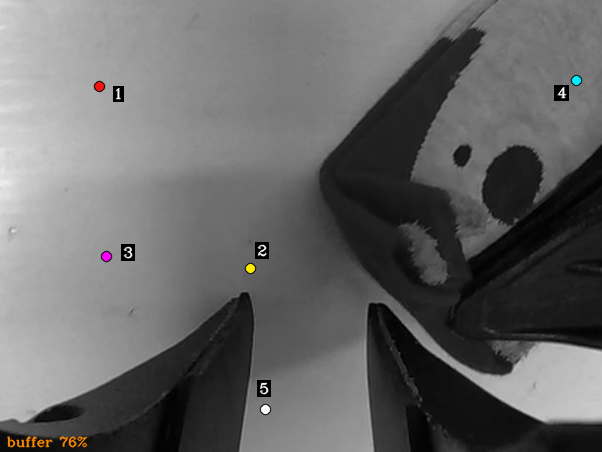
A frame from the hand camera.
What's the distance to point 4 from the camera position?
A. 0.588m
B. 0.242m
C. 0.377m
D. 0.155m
D
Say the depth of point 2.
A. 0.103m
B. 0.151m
B
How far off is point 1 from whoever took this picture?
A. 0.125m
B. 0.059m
A
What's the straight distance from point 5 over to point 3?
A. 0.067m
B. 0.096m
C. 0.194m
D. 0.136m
A
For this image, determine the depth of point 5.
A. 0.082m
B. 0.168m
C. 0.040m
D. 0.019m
B
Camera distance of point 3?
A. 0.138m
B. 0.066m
A
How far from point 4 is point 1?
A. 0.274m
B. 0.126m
B
